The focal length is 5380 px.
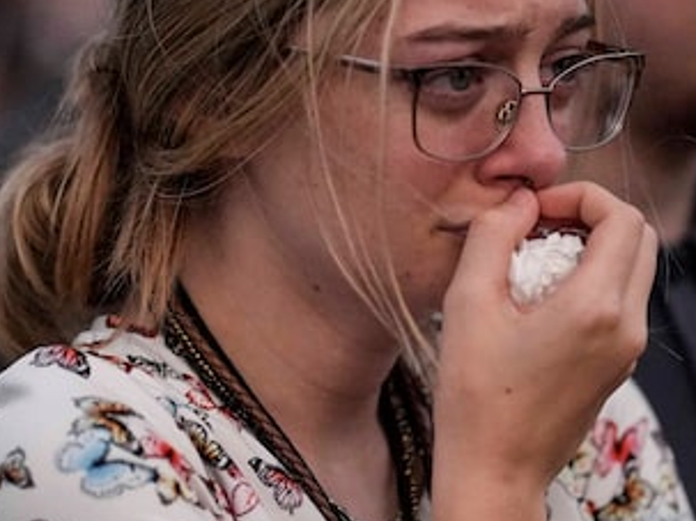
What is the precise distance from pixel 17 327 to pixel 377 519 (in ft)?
1.55

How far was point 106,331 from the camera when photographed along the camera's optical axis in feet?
15.0

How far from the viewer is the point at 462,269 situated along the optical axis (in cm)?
434

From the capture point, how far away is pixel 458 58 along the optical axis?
441 cm

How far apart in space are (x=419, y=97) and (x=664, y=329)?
1.45 meters

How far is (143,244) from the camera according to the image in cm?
466

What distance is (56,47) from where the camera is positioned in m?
13.9

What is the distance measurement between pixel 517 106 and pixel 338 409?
0.36 m

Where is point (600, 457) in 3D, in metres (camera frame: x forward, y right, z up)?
(4.92, 0.23, -0.18)

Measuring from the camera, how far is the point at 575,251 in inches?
175

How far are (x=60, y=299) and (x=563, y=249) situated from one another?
0.58 meters

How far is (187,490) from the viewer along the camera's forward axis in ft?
13.8

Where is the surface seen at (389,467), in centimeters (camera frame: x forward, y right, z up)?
(475, 4, -18)

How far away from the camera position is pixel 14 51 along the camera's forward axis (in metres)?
14.5

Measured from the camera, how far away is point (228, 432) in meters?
4.40

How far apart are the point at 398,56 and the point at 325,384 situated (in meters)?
0.34

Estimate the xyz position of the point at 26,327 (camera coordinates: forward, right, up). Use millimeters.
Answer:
(4893, -293, -61)

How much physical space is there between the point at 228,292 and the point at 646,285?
0.40 meters
